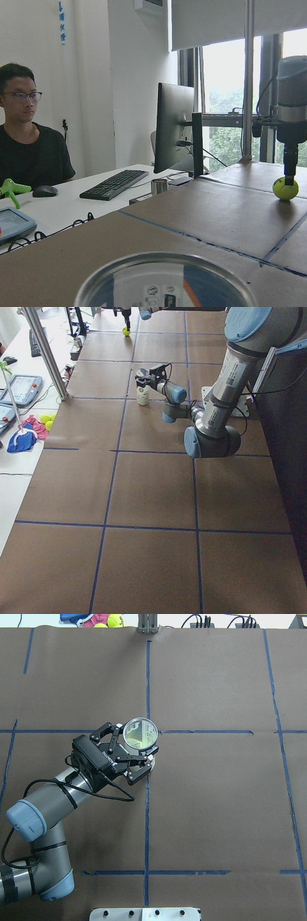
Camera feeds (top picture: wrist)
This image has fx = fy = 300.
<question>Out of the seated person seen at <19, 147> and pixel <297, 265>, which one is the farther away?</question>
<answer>seated person seen at <19, 147></answer>
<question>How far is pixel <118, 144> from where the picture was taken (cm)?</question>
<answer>251.8</answer>
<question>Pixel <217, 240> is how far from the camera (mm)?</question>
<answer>622</answer>
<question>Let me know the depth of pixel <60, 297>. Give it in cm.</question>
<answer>45.0</answer>
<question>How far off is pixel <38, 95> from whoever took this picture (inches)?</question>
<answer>56.4</answer>
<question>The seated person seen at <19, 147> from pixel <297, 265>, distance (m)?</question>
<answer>1.280</answer>
